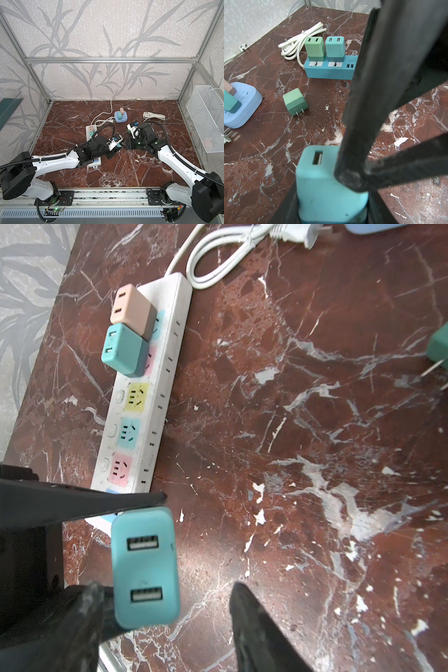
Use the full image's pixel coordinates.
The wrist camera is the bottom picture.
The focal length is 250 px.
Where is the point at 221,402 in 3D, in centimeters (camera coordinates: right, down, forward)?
(-0.5, -4.5, 27.4)

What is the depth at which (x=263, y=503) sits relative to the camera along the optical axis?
0.782ft

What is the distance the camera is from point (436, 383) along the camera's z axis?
0.208 meters

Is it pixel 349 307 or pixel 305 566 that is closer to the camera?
pixel 305 566

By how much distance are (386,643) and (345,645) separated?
23 mm

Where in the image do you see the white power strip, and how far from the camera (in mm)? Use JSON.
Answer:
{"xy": [147, 395], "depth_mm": 283}

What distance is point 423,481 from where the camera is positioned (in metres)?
0.200

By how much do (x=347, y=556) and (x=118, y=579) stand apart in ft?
0.564

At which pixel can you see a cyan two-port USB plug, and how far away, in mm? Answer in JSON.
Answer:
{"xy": [145, 567], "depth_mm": 95}

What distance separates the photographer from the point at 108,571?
301 millimetres

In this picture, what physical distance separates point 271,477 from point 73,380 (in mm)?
389

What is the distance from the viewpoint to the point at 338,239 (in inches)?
9.97

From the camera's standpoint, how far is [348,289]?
0.242m

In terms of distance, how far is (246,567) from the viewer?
0.234 meters

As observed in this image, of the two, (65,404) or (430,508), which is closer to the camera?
(430,508)

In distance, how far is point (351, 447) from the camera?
219 mm

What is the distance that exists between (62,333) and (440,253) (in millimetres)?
549

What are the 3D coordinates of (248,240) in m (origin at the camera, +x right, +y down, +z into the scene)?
(0.022, -0.203, 0.280)
